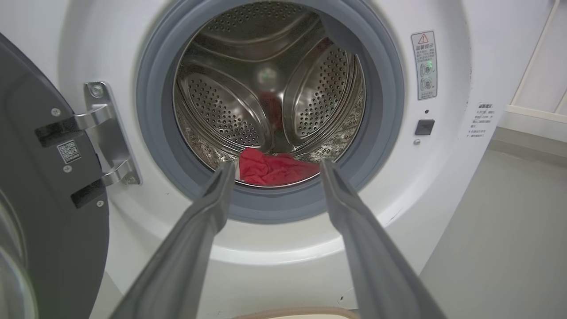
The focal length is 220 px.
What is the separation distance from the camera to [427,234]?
15.07 inches

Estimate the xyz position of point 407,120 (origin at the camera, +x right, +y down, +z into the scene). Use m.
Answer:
(0.170, -0.046, 0.294)

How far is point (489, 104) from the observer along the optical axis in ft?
0.878

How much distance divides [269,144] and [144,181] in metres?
0.454

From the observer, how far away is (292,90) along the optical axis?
0.651 m

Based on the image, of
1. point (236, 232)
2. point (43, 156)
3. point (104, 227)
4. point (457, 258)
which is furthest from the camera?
point (457, 258)

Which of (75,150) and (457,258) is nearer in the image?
(75,150)

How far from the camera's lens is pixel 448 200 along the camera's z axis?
34.5cm

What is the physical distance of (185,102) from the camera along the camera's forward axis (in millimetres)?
650

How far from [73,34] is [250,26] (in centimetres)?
42.1

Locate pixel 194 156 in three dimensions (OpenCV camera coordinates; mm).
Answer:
(-158, 5, 392)

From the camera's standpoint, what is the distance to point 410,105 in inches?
11.18

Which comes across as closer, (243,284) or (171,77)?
(171,77)

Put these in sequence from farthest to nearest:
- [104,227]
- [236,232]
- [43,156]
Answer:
[236,232] > [104,227] > [43,156]

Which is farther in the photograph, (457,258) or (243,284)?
(457,258)

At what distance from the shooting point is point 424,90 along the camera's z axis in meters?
0.275

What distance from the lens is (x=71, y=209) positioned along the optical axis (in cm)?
22.6

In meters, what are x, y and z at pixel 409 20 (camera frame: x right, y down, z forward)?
(0.141, -0.147, 0.234)

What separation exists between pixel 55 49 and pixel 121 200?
0.668ft

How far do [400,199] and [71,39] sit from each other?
0.476m

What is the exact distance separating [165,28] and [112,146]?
167 mm

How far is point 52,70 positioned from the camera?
0.718ft

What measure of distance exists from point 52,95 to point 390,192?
17.42 inches
